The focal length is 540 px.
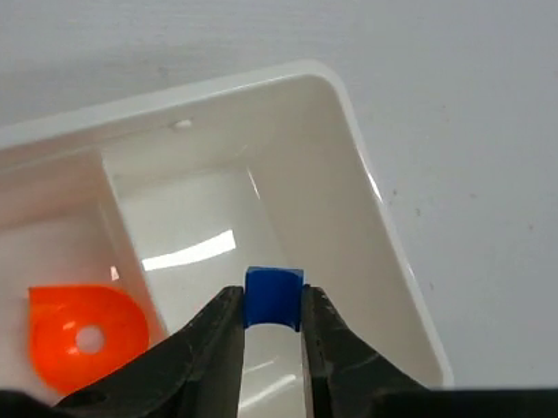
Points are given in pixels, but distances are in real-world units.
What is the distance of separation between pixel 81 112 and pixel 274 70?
0.066 metres

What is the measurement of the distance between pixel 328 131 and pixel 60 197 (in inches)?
4.39

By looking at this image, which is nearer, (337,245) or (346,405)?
(346,405)

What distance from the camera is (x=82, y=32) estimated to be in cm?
26.8

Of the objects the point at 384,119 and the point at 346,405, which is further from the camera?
the point at 384,119

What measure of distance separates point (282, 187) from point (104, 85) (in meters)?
0.100

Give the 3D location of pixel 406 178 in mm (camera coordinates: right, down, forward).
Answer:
(74, -18, 310)

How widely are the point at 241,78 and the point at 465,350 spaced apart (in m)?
0.209

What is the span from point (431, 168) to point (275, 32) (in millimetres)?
119

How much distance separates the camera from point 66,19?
266 millimetres

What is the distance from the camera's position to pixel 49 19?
0.264 m

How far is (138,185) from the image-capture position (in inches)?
9.79

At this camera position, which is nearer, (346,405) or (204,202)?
(346,405)

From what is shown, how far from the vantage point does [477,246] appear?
1.041ft

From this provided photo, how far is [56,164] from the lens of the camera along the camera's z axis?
0.605 feet

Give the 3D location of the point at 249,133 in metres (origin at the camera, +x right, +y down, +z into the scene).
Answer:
(-0.012, -0.032, 0.230)

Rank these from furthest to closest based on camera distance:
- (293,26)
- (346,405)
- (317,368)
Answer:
(293,26)
(317,368)
(346,405)

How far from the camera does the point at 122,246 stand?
0.750 ft

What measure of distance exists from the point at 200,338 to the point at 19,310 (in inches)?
6.34

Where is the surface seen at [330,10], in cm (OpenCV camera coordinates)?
(3.0, -11.5, 31.5)

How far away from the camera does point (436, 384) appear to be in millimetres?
192

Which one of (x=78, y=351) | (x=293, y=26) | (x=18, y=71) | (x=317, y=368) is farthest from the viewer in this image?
(x=293, y=26)

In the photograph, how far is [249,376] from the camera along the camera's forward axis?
259mm
